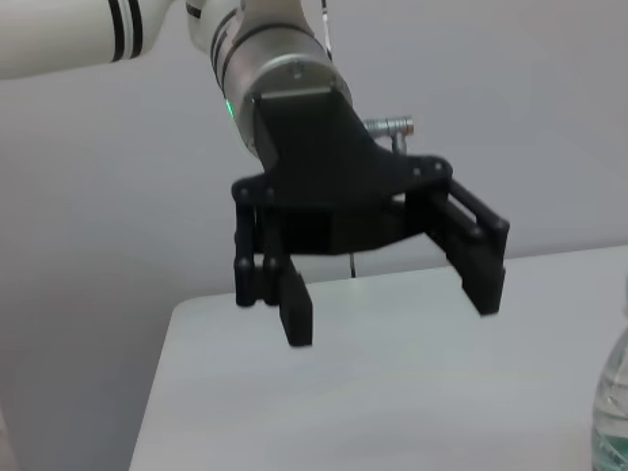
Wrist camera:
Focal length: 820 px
pixel [426, 406] compared to pixel [389, 194], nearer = pixel [389, 194]
pixel [141, 164] observed depth (cm) = 82.4
pixel [562, 360] depth value (cm) = 64.9
pixel [183, 174] depth value (cm) = 82.9
estimated 3D distance, pixel [183, 174] to pixel [479, 401] (cm) = 38.5
more distant of pixel [214, 227] / pixel [479, 401] = pixel [214, 227]
